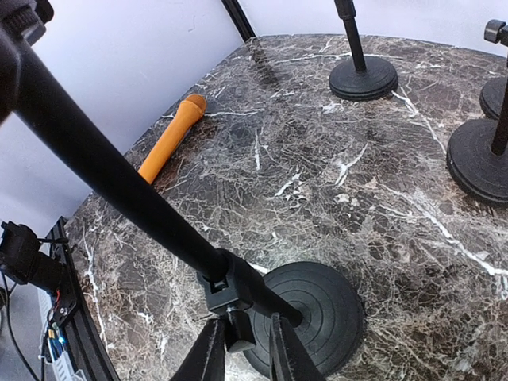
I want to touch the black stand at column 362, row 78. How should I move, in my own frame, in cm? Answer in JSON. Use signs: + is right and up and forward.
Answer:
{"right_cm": 16.6, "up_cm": 8.4, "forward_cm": 32.2}
